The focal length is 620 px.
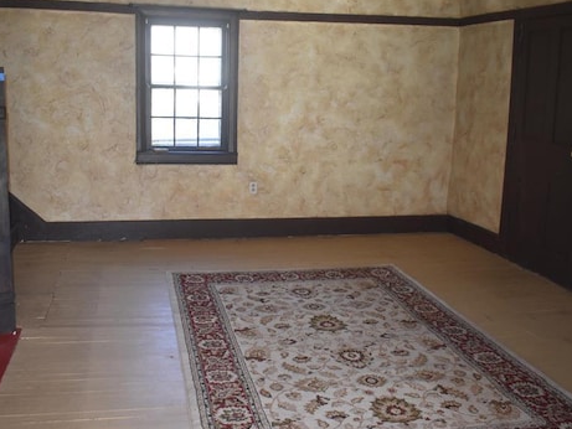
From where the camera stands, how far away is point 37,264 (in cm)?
520

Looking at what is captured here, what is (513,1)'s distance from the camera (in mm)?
5705

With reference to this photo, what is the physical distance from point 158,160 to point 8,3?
1961 millimetres

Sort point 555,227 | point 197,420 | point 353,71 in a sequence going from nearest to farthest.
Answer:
point 197,420 → point 555,227 → point 353,71

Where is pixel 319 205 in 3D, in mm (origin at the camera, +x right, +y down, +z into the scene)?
(352, -99, 6561)

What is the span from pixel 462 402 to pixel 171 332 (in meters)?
1.79

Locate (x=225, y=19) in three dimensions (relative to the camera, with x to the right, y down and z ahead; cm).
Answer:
(-59, -190, 595)

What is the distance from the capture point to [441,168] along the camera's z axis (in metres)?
6.83

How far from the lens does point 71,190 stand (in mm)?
5900

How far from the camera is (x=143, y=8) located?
5.73 metres

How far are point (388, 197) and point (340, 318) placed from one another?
271 cm

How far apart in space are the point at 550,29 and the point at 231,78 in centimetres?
288

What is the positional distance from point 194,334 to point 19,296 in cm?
147

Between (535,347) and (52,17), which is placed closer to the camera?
(535,347)

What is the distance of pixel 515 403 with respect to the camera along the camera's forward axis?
3228mm

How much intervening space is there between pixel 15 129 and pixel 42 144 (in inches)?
10.9

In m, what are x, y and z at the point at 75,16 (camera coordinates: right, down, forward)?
(-1.96, -1.84, 5.63)

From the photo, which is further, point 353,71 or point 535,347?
point 353,71

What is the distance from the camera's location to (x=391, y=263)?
5679mm

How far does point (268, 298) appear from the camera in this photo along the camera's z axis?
4614mm

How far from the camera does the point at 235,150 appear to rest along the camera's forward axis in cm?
622

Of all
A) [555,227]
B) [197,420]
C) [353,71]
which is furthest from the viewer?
[353,71]

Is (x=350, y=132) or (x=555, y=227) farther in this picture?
(x=350, y=132)
